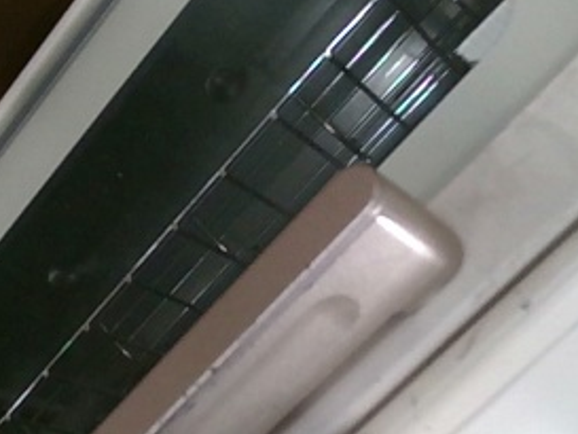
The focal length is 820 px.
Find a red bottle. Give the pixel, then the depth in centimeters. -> no red bottle in view
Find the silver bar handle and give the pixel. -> (233, 373)
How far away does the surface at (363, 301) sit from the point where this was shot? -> approx. 13.7 centimeters
